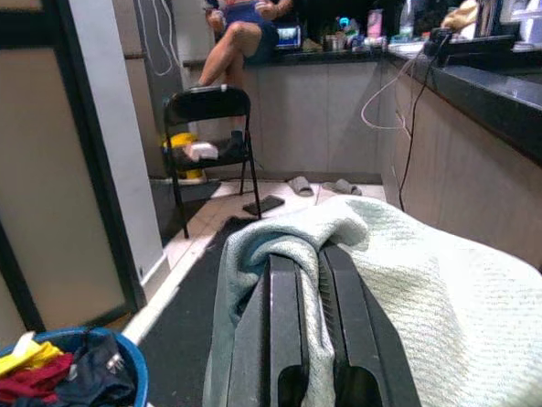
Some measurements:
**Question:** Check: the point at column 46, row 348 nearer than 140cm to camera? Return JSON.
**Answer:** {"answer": true}

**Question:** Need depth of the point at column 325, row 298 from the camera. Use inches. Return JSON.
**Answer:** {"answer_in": 3.4}

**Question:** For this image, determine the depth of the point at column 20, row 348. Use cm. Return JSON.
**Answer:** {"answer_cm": 59.5}

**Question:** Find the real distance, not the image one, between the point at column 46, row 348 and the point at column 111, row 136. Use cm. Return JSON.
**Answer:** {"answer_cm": 82.6}

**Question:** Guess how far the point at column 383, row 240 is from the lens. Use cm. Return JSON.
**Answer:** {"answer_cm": 11.9}

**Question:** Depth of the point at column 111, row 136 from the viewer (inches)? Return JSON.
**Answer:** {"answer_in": 49.3}

